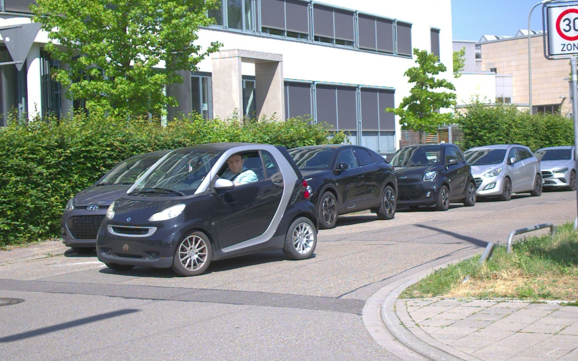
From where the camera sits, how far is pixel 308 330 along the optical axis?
27.5 ft

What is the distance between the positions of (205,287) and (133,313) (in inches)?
57.9

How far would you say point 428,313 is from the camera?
8923 millimetres

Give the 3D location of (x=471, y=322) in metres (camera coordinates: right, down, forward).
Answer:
(1.41, 1.10, 8.42)

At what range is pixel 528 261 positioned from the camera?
11457mm

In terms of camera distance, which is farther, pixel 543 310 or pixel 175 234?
pixel 175 234

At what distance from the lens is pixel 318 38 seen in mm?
41333

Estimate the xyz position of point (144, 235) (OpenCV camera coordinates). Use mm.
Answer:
(-1737, 652, 13056)

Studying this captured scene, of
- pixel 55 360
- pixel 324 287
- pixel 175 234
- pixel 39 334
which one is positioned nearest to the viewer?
pixel 55 360

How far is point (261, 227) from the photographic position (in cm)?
1345

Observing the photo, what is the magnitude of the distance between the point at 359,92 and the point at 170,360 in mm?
37585

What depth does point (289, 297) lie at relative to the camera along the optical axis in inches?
395

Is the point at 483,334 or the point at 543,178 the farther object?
the point at 543,178

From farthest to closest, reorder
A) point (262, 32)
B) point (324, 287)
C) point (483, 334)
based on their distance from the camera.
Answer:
1. point (262, 32)
2. point (324, 287)
3. point (483, 334)

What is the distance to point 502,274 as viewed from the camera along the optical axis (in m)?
10.5

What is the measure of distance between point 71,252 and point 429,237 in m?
5.02

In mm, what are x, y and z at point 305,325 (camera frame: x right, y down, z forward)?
(129, 1144, 8631)

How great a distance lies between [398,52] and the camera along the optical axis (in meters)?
47.6

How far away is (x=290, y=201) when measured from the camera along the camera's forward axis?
45.5ft

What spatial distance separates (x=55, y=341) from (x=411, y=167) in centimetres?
1689

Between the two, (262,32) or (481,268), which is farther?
(262,32)

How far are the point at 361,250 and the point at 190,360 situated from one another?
6.92m

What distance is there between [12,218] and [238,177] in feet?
18.9
